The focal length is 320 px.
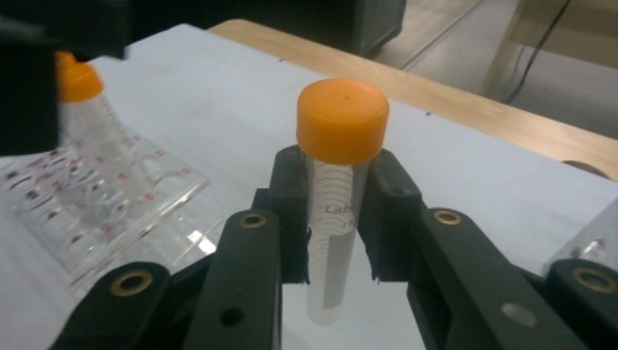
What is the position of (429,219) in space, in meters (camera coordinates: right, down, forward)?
(0.028, 0.010, 0.074)

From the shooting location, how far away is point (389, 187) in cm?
7.7

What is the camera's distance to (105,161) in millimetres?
185

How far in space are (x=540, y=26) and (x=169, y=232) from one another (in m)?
1.42

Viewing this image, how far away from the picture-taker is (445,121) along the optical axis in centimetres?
32.0

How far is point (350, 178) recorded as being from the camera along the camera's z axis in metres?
0.07

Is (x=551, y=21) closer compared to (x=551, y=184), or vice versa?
(x=551, y=184)

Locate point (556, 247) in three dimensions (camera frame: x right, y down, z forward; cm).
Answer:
(17.6, 5.1, 22.3)

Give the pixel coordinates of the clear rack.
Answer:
(94, 197)

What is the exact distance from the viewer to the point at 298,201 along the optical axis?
73mm

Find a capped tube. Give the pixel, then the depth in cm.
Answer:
(335, 212), 8.1 cm

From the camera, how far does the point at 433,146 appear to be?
296 mm

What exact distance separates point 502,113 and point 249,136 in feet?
0.95

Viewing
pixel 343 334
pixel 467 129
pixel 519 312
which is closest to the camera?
pixel 519 312

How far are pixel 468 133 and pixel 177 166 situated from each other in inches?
10.53

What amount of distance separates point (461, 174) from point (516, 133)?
126 millimetres

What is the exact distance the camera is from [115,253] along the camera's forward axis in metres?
0.14

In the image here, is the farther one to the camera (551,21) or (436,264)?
(551,21)

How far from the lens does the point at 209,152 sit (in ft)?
0.95
